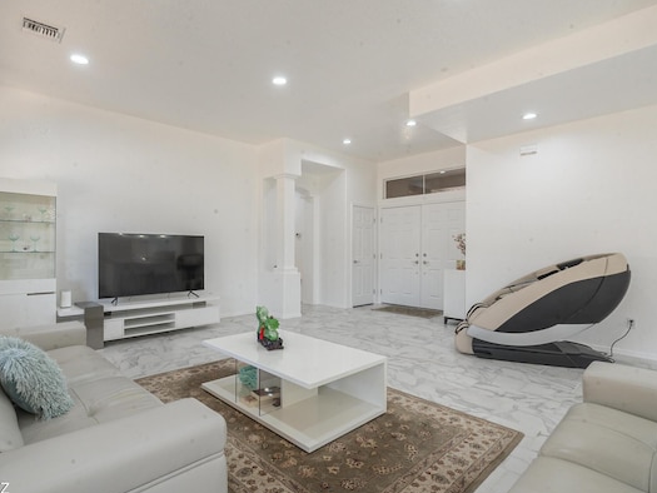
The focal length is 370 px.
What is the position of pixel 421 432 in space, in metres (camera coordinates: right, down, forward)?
(0.54, 1.11, 2.25)

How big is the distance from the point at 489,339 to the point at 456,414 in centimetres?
146

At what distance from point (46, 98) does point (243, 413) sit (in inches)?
159

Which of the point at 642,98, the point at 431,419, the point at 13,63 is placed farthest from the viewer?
the point at 642,98

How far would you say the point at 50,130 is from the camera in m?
3.87

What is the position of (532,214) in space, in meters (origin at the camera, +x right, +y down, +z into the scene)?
(2.45, -0.39, 4.65)

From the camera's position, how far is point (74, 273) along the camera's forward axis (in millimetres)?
4041

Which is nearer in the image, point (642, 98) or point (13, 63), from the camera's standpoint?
point (13, 63)

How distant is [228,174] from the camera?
5545 mm

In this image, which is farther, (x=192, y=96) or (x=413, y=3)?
(x=192, y=96)

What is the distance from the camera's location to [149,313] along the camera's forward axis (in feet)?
13.8

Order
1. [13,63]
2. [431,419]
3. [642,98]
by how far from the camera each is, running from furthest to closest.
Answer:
[642,98] → [13,63] → [431,419]

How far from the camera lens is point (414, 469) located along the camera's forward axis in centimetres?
187

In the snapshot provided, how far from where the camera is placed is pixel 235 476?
5.76 feet

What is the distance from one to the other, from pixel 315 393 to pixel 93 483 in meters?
1.88

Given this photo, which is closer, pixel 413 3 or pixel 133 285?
pixel 413 3

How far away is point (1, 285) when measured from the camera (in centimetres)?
329

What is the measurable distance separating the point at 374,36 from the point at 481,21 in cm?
76

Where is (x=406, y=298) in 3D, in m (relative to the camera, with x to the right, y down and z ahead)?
(1.43, 0.97, 7.02)

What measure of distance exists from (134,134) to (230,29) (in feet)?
8.33

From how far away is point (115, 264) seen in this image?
13.4ft

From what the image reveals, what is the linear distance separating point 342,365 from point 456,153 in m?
5.04

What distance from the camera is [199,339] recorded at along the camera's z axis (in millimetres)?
4256
